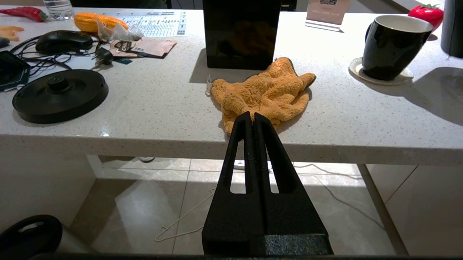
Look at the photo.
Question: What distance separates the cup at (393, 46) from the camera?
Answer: 41 centimetres, roughly.

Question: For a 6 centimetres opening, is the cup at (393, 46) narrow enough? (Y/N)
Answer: N.

